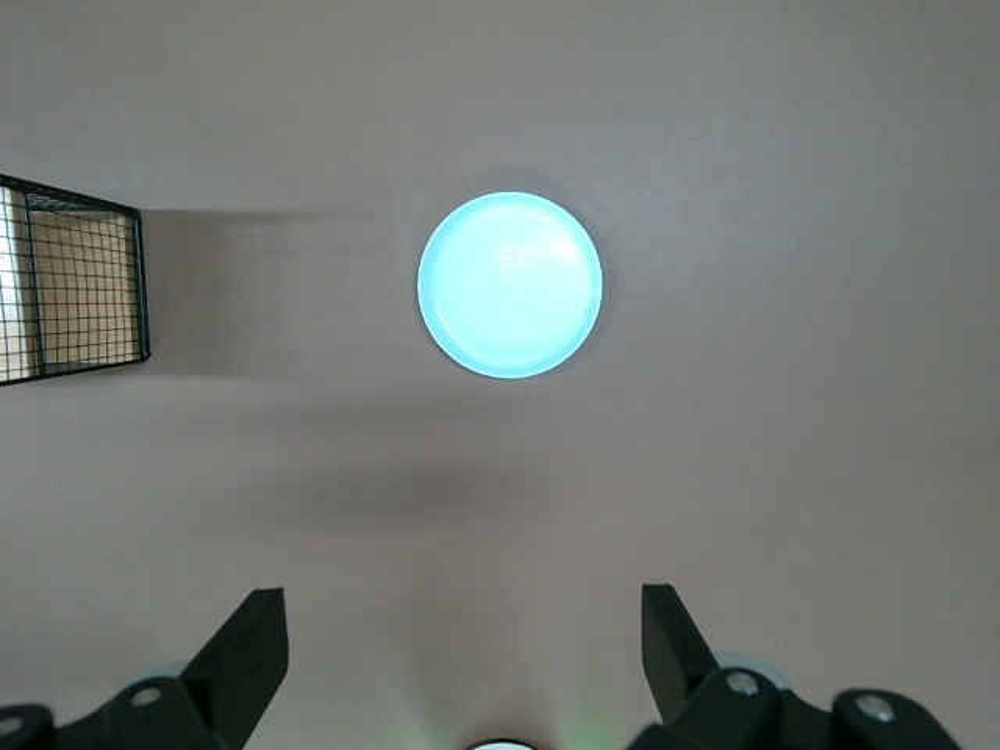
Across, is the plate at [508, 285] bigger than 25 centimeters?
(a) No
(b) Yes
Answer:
(a)
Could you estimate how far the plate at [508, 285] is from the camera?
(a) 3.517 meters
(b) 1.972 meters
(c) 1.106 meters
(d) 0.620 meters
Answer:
(d)
